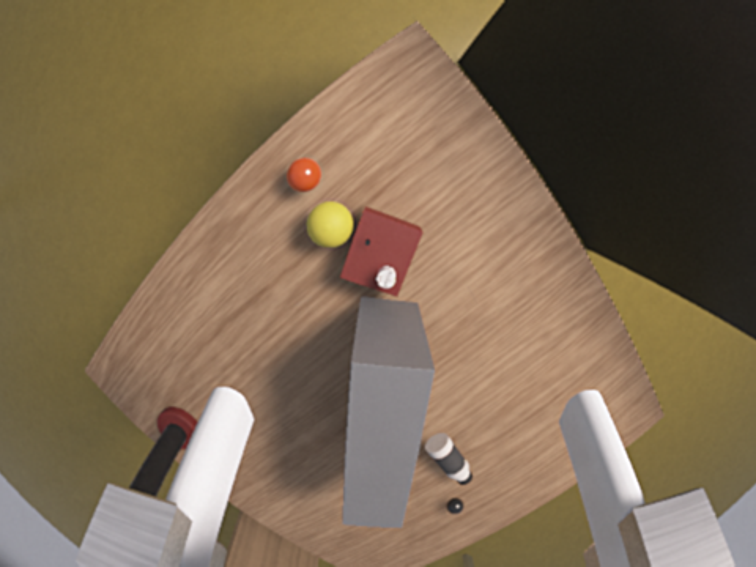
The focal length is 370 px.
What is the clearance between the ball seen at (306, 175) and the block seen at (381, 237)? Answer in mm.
65

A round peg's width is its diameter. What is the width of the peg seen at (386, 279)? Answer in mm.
21

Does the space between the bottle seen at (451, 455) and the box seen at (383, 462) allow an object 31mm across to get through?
yes

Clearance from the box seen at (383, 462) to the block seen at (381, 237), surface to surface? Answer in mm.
20

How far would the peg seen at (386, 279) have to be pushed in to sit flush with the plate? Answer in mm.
18

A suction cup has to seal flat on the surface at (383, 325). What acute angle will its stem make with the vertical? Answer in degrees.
90

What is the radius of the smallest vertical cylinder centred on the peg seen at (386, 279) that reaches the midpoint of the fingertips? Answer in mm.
64

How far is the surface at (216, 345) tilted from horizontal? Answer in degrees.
0

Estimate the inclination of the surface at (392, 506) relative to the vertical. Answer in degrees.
90

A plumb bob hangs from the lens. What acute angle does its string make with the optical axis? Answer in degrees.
18

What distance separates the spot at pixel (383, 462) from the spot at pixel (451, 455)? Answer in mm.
223

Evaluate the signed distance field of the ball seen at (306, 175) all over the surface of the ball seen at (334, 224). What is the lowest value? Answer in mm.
20

